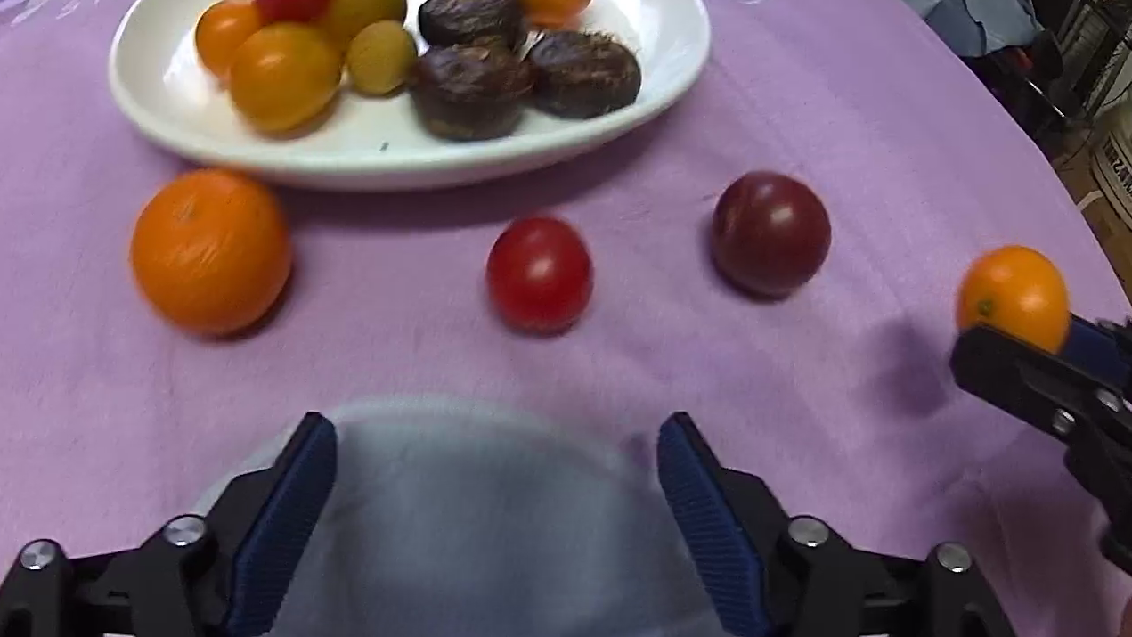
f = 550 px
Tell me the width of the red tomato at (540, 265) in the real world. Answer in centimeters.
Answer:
In reality, the red tomato at (540, 265) is 2.7cm wide.
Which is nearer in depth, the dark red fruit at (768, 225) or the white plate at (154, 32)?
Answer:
Measured from the camera, the closer of the dark red fruit at (768, 225) and the white plate at (154, 32) is the dark red fruit.
